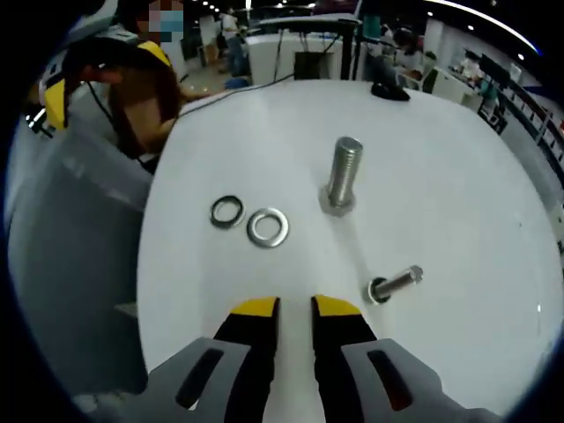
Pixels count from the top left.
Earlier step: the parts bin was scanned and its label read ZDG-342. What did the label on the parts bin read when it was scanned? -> The parts bin's label read ZDG-342.
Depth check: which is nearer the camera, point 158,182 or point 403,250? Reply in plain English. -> In the comparison between point 158,182 and point 403,250, the closer to the camera is point 403,250.
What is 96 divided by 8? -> 96 divided by 8 is 12.
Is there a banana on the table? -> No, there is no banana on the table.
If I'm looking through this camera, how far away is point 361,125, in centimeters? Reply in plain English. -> The distance from the camera to point 361,125 is 24.4 centimeters.
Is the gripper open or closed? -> Open, with a small gap
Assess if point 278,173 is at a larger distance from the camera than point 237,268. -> yes
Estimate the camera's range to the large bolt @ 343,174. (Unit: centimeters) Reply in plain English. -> The camera's distance to the large bolt @ 343,174 comes out to 13.0 centimeters.
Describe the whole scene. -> A gripper with yellow-tipped fingers reaches over a white table holding a few pieces of metal hardware. A person sits at the left side, and behind the table is a busy indoor room with desks, equipment and other people. The view is through a wide-angle lens with dark, rounded edges.
